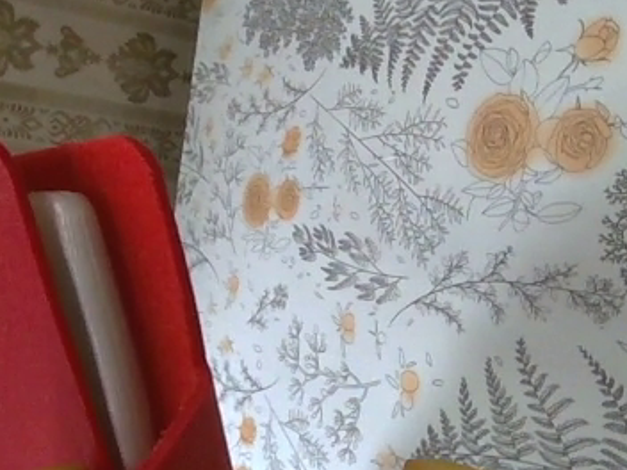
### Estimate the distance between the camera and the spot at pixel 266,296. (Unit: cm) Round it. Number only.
48

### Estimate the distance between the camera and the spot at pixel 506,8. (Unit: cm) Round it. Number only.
33

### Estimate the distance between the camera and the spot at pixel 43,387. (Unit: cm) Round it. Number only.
8

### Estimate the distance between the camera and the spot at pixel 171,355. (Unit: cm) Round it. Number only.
8

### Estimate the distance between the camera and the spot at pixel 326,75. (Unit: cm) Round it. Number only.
44

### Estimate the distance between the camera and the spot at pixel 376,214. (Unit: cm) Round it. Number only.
39

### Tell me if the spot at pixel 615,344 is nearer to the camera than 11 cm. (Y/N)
N

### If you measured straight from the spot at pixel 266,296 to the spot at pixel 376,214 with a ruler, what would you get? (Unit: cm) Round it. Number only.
12

